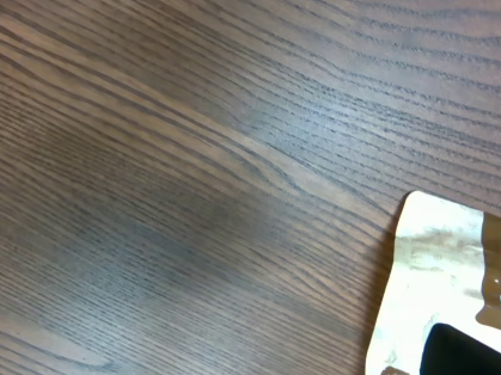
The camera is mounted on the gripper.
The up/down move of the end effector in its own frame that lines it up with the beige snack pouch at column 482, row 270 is 2.2 inches down.
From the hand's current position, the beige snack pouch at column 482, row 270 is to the right.
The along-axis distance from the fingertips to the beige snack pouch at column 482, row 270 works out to 4.4 inches.
